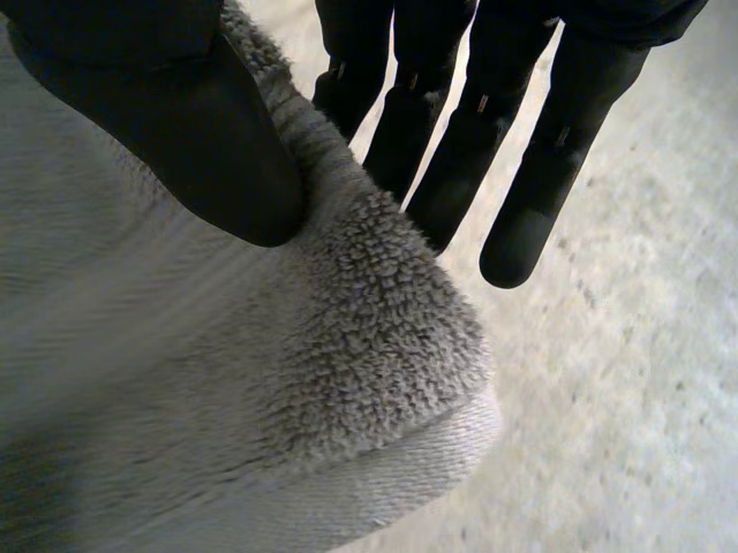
What's the camera's distance to the surface at (605, 482)?

33.6 cm

The surface at (633, 491) is how far from the surface at (648, 379)?

8.7 cm

Give me the range from the camera to the surface at (648, 379).

36.3 cm

how far the surface at (657, 370) from the surface at (619, 491)

10.2 cm

